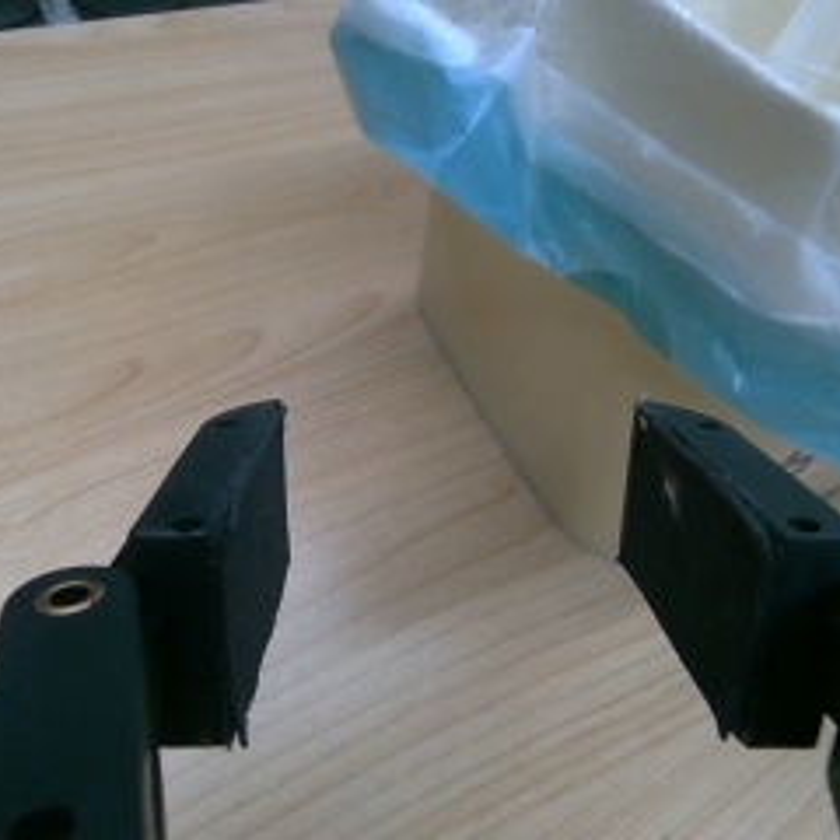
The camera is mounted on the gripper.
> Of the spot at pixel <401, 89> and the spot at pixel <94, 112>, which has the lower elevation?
spot at pixel <94, 112>
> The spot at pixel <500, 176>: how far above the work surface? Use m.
0.107
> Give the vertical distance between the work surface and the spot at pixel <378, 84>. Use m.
0.112
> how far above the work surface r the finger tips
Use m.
0.107
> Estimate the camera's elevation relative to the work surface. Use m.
0.200
